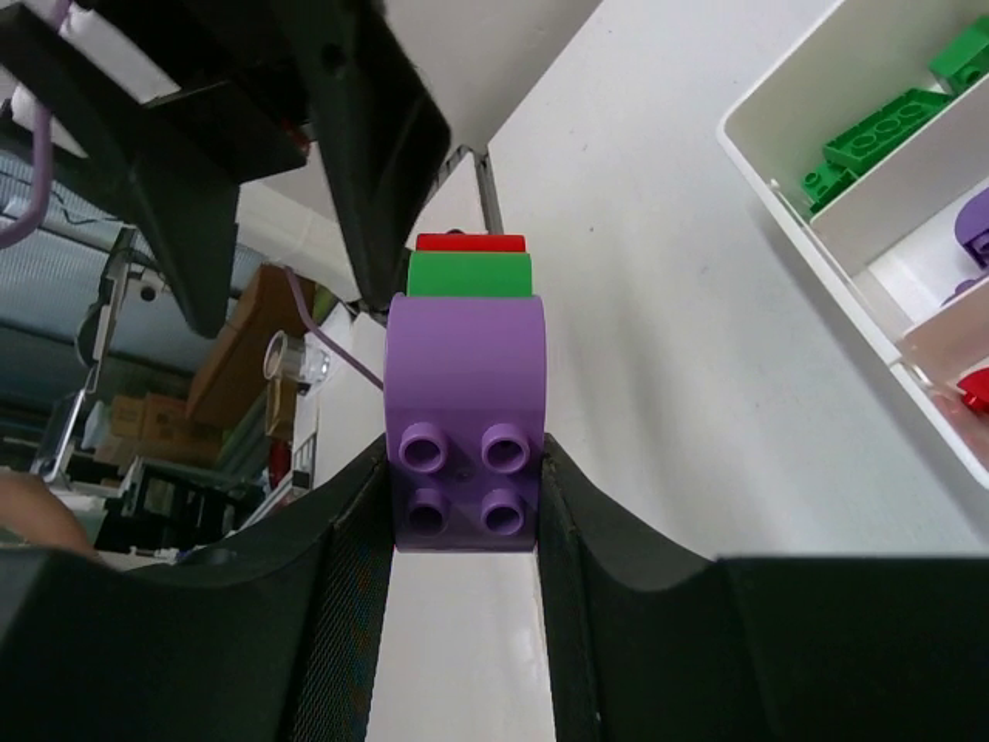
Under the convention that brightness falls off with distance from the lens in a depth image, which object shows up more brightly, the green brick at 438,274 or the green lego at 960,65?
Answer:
the green brick
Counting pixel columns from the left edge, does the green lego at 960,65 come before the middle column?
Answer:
no
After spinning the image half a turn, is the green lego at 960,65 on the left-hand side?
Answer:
yes
